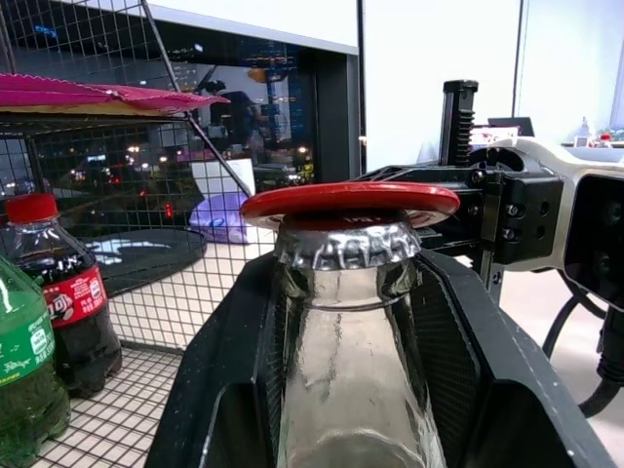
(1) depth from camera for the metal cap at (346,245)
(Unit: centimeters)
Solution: 6.4
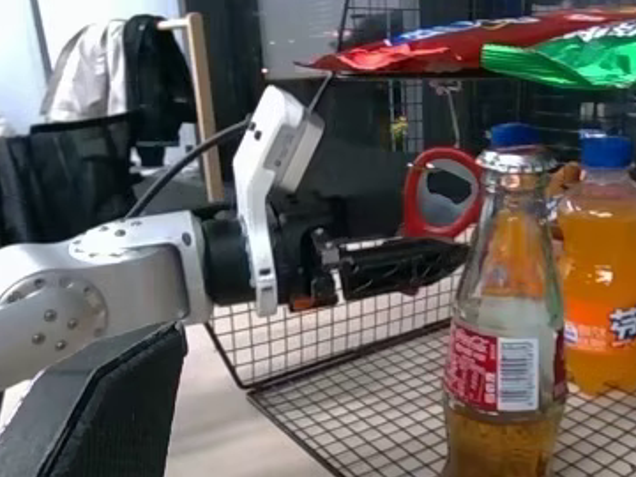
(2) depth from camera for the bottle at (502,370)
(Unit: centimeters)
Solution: 28.3
